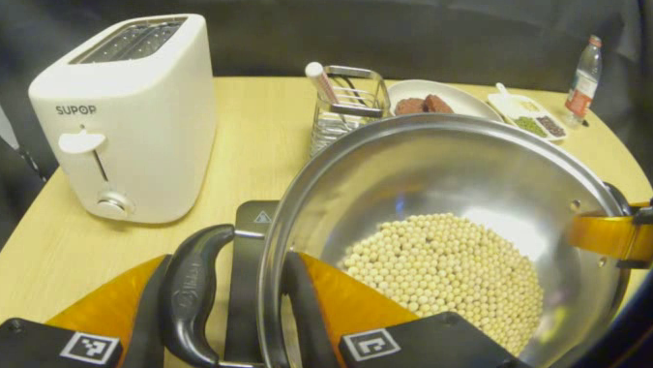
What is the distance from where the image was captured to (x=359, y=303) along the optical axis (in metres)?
0.108

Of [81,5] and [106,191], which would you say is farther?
[81,5]

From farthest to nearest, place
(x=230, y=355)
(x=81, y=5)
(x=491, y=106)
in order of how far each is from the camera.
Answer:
(x=491, y=106) > (x=81, y=5) > (x=230, y=355)

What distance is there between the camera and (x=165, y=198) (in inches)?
9.95

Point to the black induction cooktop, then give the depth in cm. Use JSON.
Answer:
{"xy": [245, 256], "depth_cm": 22.9}

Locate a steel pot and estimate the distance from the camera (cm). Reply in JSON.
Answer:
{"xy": [457, 180], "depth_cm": 26.8}

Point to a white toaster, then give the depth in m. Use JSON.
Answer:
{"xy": [128, 122], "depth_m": 0.178}

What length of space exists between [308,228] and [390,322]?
0.108 metres

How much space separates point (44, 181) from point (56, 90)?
64.7 cm

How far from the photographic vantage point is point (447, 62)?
59.1 cm

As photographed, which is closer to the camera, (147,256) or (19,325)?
(19,325)

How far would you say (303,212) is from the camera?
0.578 feet

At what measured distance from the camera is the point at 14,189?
0.441 meters

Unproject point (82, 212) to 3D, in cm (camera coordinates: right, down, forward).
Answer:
(-26.4, 5.1, 26.8)

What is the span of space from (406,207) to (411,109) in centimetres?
30.0

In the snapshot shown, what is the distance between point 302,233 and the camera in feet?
0.606

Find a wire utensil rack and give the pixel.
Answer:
(347, 103)

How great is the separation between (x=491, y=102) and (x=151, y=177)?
0.635 meters

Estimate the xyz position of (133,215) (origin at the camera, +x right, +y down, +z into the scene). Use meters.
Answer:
(-0.179, 0.042, 0.255)

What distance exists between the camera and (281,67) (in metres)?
0.541

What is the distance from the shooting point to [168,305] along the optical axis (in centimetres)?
9.9
